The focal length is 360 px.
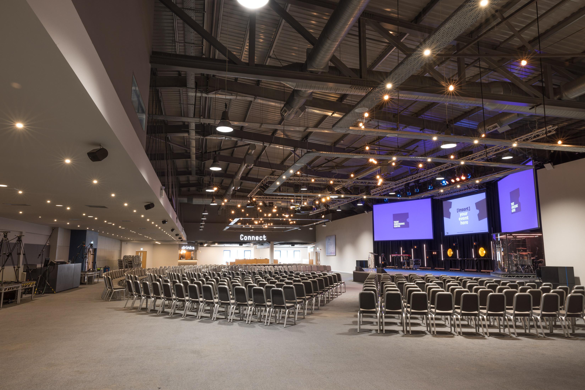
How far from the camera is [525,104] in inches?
319

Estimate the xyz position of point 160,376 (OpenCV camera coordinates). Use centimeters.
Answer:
(-165, 228, 446)

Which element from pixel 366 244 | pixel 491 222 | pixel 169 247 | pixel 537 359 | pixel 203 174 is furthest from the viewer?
pixel 169 247

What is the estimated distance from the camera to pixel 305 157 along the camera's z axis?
38.4ft

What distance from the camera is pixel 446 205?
22703mm

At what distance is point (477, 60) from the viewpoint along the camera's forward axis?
27.1 feet

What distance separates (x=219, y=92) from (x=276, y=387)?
8.36 m

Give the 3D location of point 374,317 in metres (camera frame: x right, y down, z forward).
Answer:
(2.06, 3.05, 8.88)

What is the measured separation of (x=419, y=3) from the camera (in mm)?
6938

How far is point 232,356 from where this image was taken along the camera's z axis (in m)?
5.33

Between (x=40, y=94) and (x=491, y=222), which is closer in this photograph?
(x=40, y=94)

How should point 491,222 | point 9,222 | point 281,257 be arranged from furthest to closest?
point 281,257, point 491,222, point 9,222

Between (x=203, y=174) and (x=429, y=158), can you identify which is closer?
(x=429, y=158)

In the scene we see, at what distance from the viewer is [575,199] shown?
12820 mm

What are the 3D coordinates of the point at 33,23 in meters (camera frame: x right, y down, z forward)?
(-1.73, -1.14, 2.36)

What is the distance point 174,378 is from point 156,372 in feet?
1.40

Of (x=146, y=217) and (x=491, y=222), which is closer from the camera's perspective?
(x=146, y=217)

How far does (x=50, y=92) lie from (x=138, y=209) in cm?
952

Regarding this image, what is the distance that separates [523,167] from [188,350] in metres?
14.0

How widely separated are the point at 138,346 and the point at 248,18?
23.3 feet

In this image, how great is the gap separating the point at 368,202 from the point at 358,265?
5.02 meters

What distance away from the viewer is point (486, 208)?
769 inches

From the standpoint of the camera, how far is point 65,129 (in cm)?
452
